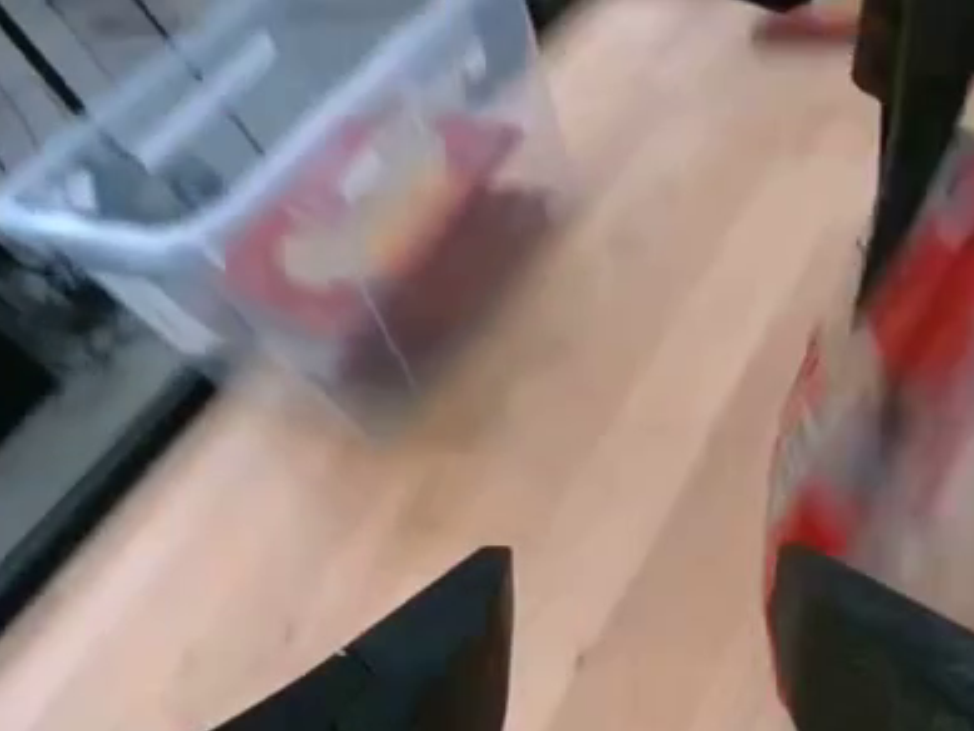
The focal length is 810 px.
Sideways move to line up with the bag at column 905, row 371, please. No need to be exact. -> 7 cm right
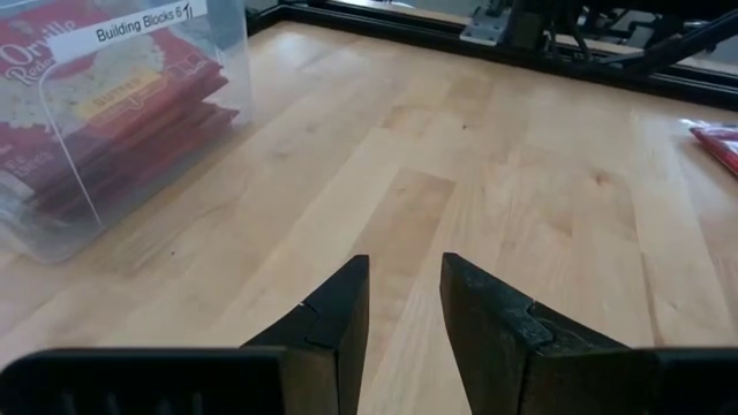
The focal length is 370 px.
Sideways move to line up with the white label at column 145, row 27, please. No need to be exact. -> 15 cm left
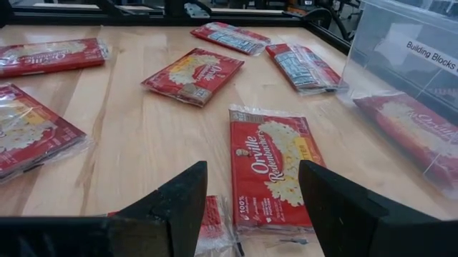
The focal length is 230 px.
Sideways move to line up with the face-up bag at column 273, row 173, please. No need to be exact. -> 3 cm right
